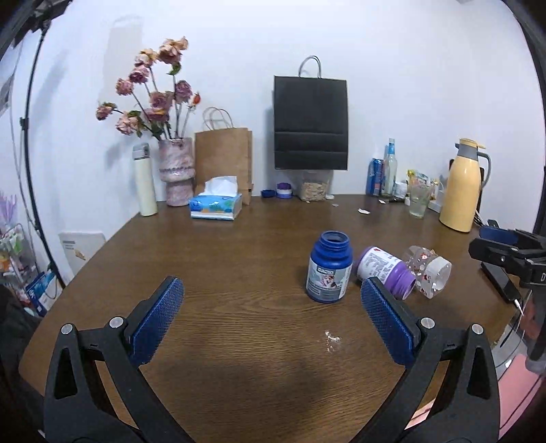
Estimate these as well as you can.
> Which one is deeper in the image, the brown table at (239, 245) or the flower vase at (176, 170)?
the flower vase
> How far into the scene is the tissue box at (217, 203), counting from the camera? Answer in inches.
22.0 in
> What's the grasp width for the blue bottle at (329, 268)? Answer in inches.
2.3 in
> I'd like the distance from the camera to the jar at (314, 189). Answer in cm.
73.3 cm
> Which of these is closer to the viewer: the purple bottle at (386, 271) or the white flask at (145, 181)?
the purple bottle
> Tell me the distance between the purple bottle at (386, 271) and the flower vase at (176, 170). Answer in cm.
64.5 cm
